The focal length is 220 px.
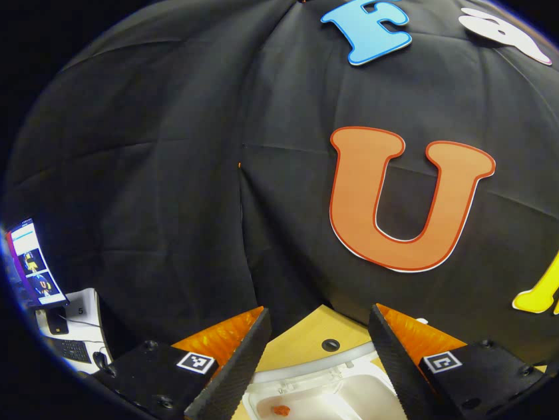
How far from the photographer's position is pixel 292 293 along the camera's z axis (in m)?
0.622

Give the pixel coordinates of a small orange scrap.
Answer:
(281, 411)

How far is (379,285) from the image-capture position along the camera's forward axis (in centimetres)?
36.8

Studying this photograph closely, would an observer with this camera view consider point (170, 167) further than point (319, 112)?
Yes

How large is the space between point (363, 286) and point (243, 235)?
1.299 ft

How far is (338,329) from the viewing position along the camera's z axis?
52.2cm

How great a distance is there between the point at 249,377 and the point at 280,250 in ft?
1.643

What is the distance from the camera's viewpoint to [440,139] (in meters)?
0.249

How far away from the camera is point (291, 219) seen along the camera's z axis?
505 mm

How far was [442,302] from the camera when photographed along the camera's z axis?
269mm

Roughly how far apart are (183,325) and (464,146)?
1015 mm

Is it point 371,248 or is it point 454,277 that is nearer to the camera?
point 454,277

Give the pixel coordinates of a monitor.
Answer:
[35,264]

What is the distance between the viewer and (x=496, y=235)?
0.195 metres

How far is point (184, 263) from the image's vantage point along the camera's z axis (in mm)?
609

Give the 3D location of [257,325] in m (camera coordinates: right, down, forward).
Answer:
(-0.018, 0.082, 0.118)

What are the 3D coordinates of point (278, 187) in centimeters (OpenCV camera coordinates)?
(-0.3, -6.1, 51.4)

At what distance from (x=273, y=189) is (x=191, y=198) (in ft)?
0.775

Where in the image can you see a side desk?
(82, 312)

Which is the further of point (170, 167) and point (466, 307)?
point (170, 167)
